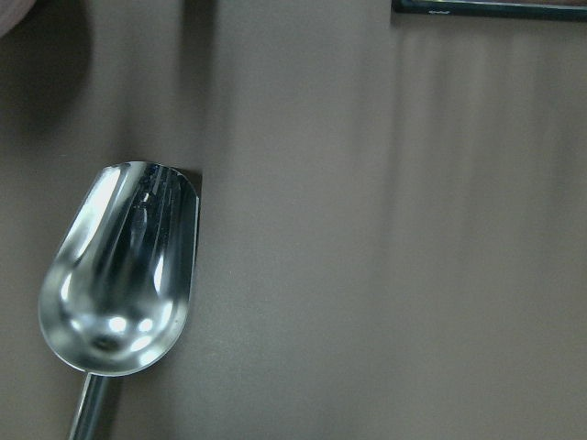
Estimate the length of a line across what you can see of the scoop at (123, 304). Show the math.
True span ≈ 9.9 cm
Edges: (49, 269), (179, 332)
Apparent span = √((179 - 49)² + (332 - 269)²) = 144 px
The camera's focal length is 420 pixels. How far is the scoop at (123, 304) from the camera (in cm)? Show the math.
Distance = focal length · true span / apparent span = 420 · 9.9 / 144 = 28.9 cm
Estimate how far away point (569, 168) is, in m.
0.36
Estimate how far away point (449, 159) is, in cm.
34.9
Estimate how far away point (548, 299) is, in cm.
38.4
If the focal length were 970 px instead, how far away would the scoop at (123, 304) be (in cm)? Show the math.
Distance = focal length · true span / apparent span = 970 · 9.9 / 144 = 66.7 cm
